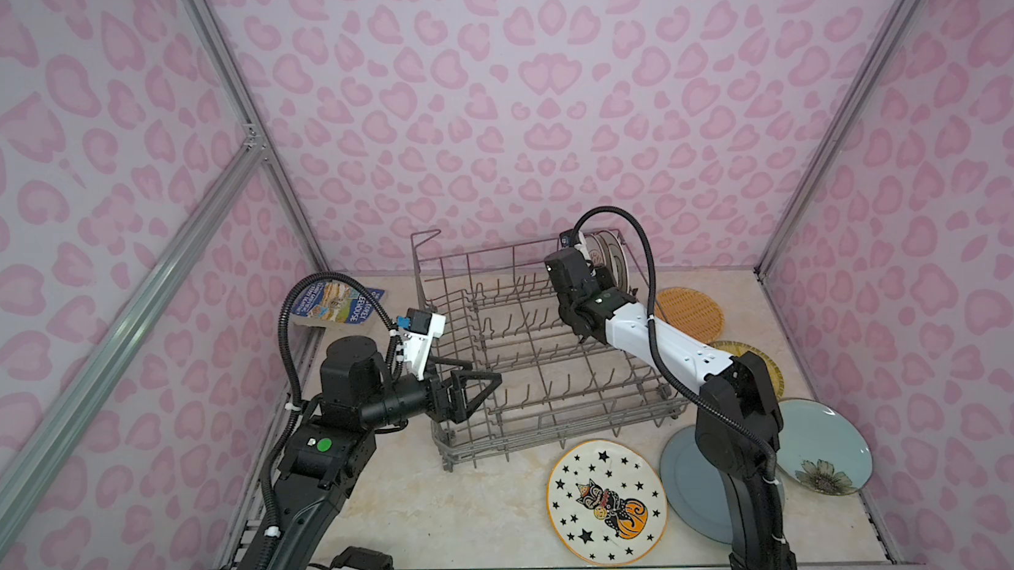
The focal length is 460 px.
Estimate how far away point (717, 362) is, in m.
0.566
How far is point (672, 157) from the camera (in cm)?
102.1
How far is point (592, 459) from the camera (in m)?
0.890
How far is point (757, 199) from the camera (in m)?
1.104
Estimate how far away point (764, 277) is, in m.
1.262
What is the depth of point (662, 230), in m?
1.173
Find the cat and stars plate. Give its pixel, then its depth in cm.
(607, 506), 83.7 cm
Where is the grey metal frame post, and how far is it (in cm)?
(256, 131), 92.0 cm
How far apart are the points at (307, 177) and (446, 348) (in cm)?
50.1
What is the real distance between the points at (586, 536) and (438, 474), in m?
0.296
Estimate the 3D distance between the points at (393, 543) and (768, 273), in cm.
112.2
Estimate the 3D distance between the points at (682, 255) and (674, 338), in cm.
68.4
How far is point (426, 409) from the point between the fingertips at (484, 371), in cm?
10.6
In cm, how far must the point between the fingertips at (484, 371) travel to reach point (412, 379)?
11.4
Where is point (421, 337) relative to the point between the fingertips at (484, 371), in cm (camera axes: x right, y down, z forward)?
-7.9, -5.3, -6.4
